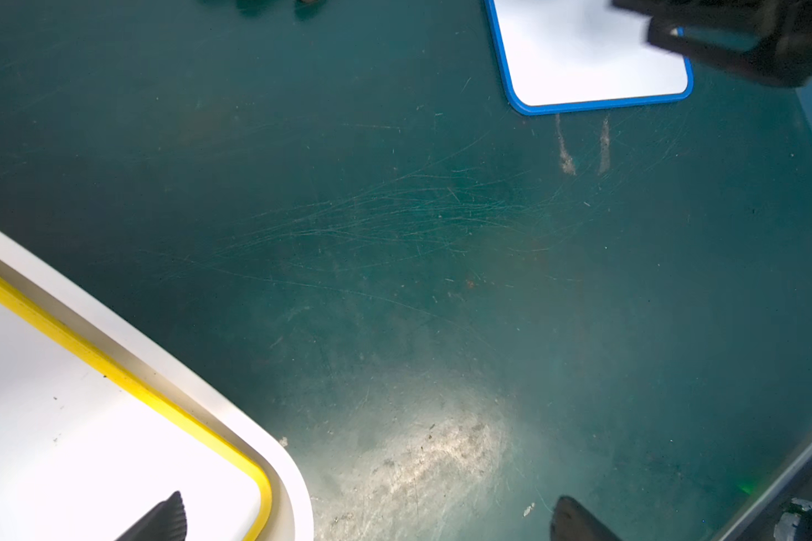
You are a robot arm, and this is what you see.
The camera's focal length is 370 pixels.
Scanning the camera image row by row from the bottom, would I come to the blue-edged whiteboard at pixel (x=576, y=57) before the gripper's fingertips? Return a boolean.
False.

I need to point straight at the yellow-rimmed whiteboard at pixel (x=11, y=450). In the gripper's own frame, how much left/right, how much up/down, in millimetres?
The gripper should go 181 mm to the left and 69 mm down.

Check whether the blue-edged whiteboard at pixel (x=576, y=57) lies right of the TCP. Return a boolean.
True

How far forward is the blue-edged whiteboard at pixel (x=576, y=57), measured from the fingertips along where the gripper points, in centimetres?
The blue-edged whiteboard at pixel (x=576, y=57): 30.0 cm.

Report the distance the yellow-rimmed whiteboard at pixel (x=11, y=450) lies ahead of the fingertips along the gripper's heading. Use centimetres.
Approx. 7.1 cm.

